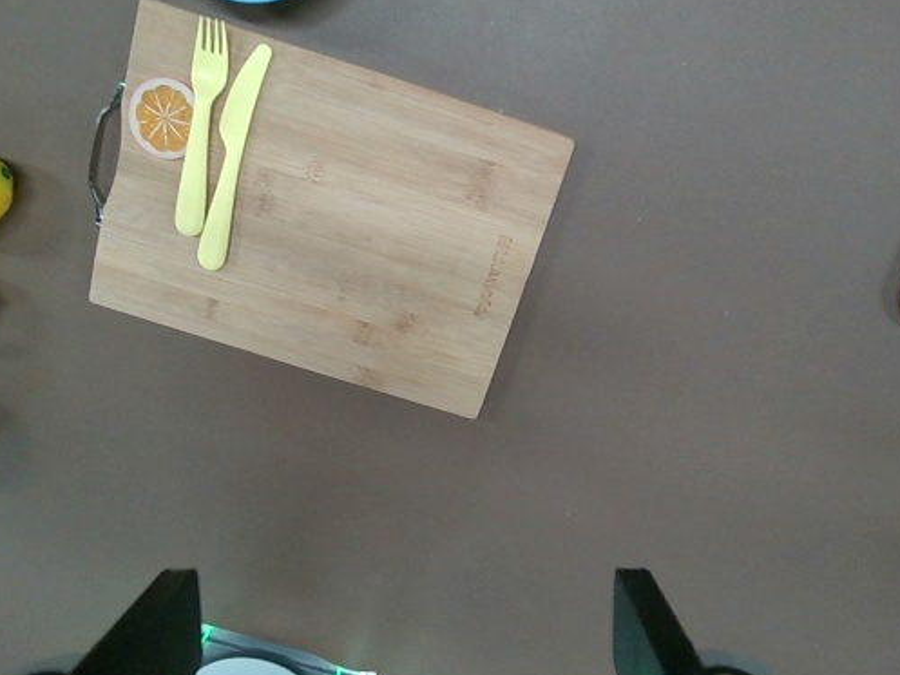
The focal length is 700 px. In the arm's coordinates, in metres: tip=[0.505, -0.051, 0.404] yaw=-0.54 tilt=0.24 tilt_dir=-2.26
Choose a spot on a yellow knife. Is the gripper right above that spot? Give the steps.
Yellow knife: pixel (243, 93)
Going straight down, the gripper lands at: (457, 234)
Gap right in the image ≈ -0.154 m
Gap up in the image ≈ 0.108 m
Image right, in the arm's axes = (cos(yaw), sin(yaw)) = (cos(-0.54), sin(-0.54)) = (0.858, -0.514)
Image up, in the arm's axes = (-sin(yaw), cos(yaw)) = (0.514, 0.858)
Move = gap right · image right + gap up · image up = -0.154 · (0.858, -0.514) + 0.108 · (0.514, 0.858) = (-0.077, 0.172) m
Goal = tip + move = (0.505, -0.051) + (-0.077, 0.172) = (0.428, 0.121) m
Distance to move = √((-0.077)² + 0.172²) = 0.188 m
Lined up (within 0.02 m)? 0.188 ≥ 0.02, so no
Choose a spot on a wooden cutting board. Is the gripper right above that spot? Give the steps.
Wooden cutting board: pixel (397, 201)
Going straight down, the gripper lands at: (457, 234)
Gap right in the image ≈ -0.045 m
Gap up in the image ≈ 0.027 m
Image right, in the arm's axes = (cos(yaw), sin(yaw)) = (cos(-0.54), sin(-0.54)) = (0.858, -0.514)
Image up, in the arm's axes = (-sin(yaw), cos(yaw)) = (0.514, 0.858)
Move = gap right · image right + gap up · image up = -0.045 · (0.858, -0.514) + 0.027 · (0.514, 0.858) = (-0.025, 0.046) m
Goal = tip + move = (0.505, -0.051) + (-0.025, 0.046) = (0.480, -0.005) m
Distance to move = √((-0.025)² + 0.046²) = 0.052 m
Lined up (within 0.02 m)? 0.052 ≥ 0.02, so no
